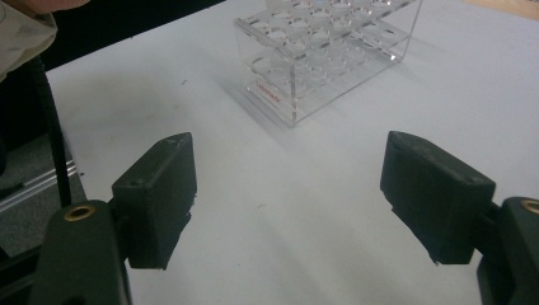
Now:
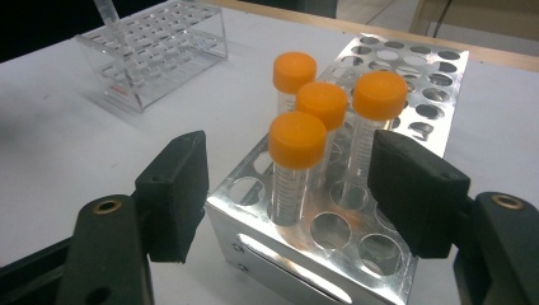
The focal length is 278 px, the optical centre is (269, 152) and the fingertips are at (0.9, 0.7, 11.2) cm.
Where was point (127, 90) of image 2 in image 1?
[283, 98]
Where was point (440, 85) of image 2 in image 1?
out of view
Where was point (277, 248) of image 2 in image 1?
out of view
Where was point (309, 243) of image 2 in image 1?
out of view
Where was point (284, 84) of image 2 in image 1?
out of view
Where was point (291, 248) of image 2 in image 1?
out of view
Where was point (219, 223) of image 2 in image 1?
out of view
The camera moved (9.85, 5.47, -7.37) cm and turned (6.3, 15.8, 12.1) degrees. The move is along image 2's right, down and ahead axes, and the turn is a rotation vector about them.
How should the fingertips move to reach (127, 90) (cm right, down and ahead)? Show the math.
Same point in image 1: (283, 98)
Lens distortion: small
Without the rotation = (283, 98) rotated by (-6.3, -15.8, -12.1) degrees = (197, 134)
Shift in x = 197 - 127 = 70 px
Pixels from centre = 197 - 269 = -72 px
Depth = (focal length × move right - pixels from centre × move ahead) / shift = (278 × 9.85 - (-72) × (-7.37)) / 70 = (2738.3 - 530.64) / 70 = 2207.66 / 70 = 31.5 cm
Right of the camera = (x - centre x) × depth / focal length = (127 - 269) × 31.5 / 278 = -16.1 cm
Down from the camera = (y - centre y) × depth / focal length = (90 - 152) × 31.5 / 278 = -7.0 cm
Offset = (right, down, depth) - fingertips = (-16.1, -7.0, 31.5) - (0.9, 0.7, 11.2) = (-17.0, -7.7, 20.3) cm
Between the fingers? no
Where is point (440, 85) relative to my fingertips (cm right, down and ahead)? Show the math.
Same point in image 1: out of view, so can't triangulate
Depth ≈ 20.9 cm
Right of the camera ≈ 13.0 cm
Down from the camera ≈ -5.1 cm
Offset = (right, down, depth) - fingertips = (13.0, -5.1, 20.9) - (0.9, 0.7, 11.2) = (12.1, -5.8, 9.7) cm
Between the fingers? no
